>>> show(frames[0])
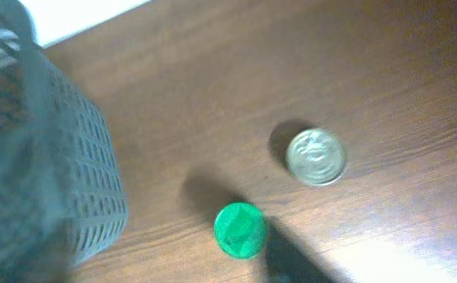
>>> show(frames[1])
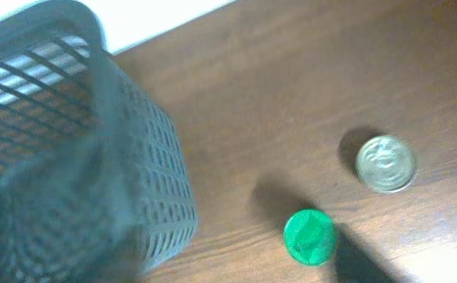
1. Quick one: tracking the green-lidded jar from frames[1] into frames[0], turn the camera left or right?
left
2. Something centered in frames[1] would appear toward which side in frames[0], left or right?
left
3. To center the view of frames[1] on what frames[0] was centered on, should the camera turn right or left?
right
